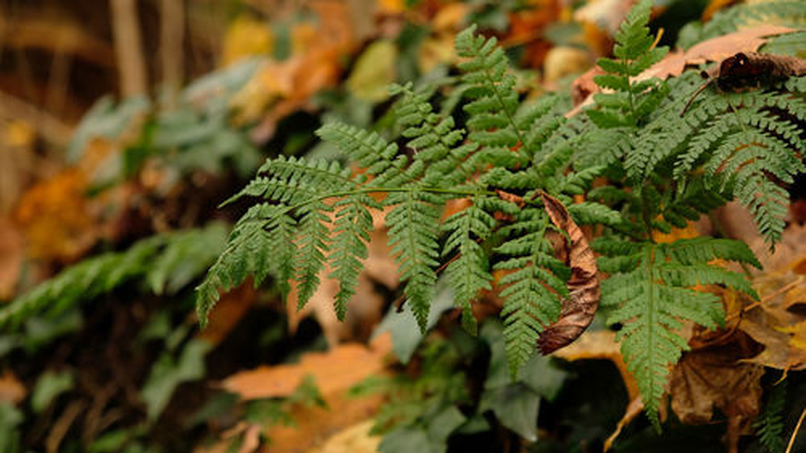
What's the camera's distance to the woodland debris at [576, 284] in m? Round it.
approx. 0.29 m

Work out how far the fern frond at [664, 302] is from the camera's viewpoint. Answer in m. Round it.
approx. 0.28 m

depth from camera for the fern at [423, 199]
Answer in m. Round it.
approx. 0.30 m

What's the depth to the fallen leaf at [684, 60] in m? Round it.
approx. 0.35 m

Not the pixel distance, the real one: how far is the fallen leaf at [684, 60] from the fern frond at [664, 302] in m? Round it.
approx. 0.14 m

